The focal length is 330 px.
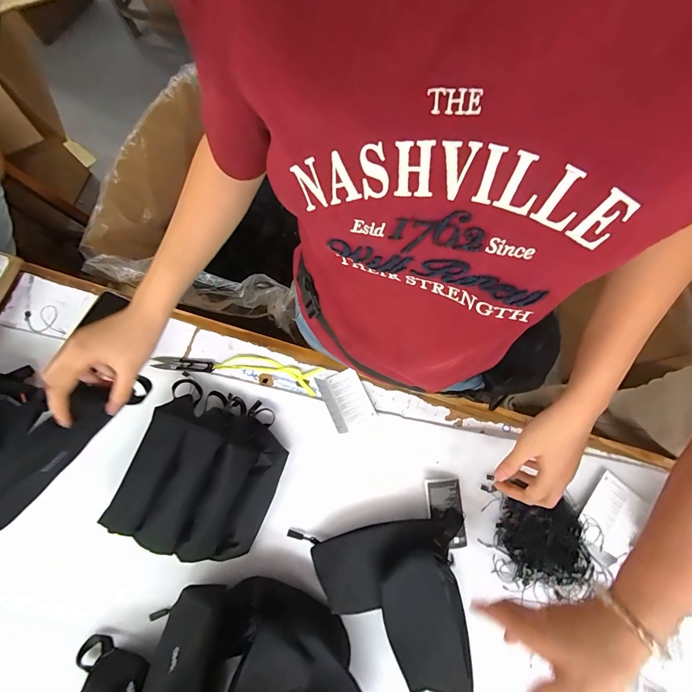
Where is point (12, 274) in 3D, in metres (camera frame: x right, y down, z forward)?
(-0.559, -0.120, 0.559)

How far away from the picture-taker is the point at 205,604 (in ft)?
1.375

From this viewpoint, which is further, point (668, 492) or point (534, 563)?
point (534, 563)

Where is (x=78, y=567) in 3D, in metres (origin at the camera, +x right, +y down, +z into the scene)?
(-0.376, 0.311, 0.470)

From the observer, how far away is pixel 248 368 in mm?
549

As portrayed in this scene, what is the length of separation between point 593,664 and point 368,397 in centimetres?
35.2

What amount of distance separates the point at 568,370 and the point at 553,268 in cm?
31.3

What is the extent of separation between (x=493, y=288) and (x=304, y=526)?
43.2 cm

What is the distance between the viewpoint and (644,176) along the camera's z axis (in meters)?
0.157

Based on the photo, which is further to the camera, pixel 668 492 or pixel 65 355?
pixel 65 355

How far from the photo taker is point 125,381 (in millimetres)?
378

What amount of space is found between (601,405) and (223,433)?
453mm

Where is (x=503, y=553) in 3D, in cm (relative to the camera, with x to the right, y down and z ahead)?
(22.4, 29.6, 47.7)

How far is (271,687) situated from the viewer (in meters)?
0.374

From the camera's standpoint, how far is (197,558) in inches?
17.06

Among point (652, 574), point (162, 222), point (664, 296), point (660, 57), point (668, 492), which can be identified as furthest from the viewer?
point (162, 222)

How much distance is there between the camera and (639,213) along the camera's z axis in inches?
6.55

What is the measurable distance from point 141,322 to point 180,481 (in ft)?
0.693

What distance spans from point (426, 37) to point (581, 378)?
336mm

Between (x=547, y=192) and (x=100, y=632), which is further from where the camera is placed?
(x=100, y=632)

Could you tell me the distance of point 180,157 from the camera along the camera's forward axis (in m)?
1.059

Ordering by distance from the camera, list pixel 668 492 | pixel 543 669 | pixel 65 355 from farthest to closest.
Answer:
pixel 543 669 → pixel 65 355 → pixel 668 492

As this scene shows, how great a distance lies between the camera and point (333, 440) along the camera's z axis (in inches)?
20.09
